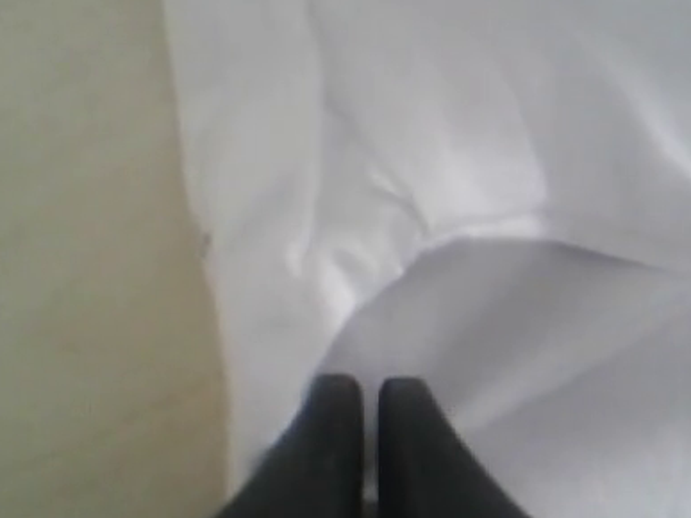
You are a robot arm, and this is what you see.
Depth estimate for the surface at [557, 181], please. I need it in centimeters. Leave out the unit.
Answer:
14.3
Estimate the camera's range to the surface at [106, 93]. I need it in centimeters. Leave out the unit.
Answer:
11.7
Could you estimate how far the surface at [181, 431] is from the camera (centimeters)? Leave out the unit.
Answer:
12.2
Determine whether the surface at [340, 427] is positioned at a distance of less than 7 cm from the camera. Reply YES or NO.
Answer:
NO.
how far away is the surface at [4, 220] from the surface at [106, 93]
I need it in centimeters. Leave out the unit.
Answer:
2.1
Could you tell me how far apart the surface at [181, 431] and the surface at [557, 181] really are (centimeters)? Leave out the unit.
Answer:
7.1
